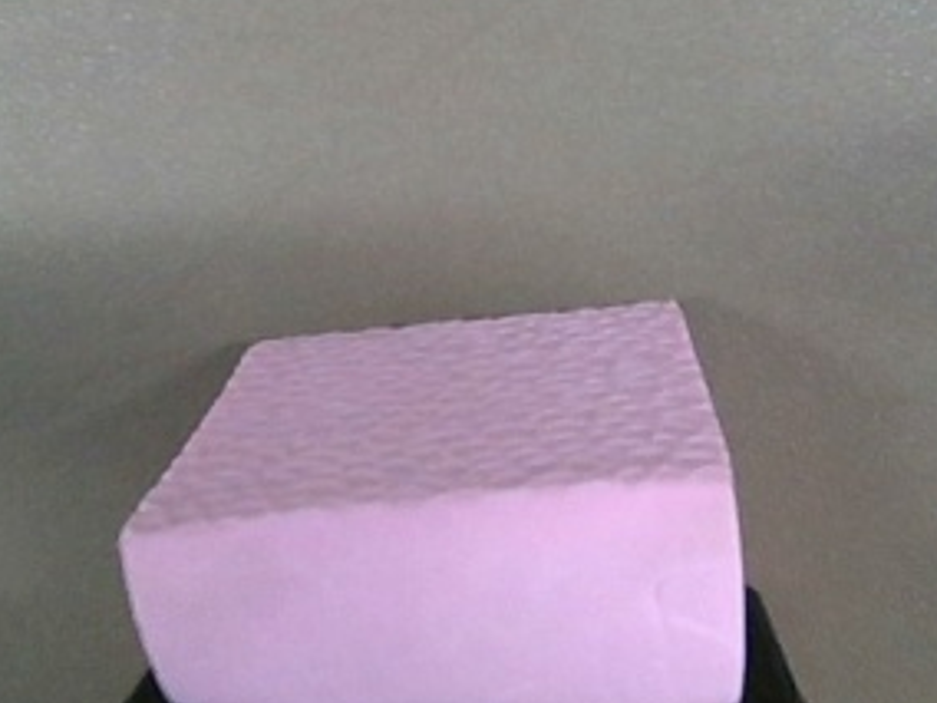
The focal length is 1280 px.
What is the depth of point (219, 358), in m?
0.188
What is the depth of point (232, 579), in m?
0.121
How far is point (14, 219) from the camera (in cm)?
18.8
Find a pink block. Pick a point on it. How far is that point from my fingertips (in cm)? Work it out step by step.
Where the fingertips would meet: at (481, 638), depth ≈ 16.4 cm
Pink block: at (437, 556), depth ≈ 12.0 cm
Ahead = object depth − fingertip depth = 12.0 − 16.4 = -4.4 cm
Right of the fingertips ≈ -0.1 cm
Down from the fingertips ≈ -2.4 cm
Total distance = √(ahead² + right² + down²) = √((-4.4)² + (-0.1)² + (-2.4)²) = 5.0 cm
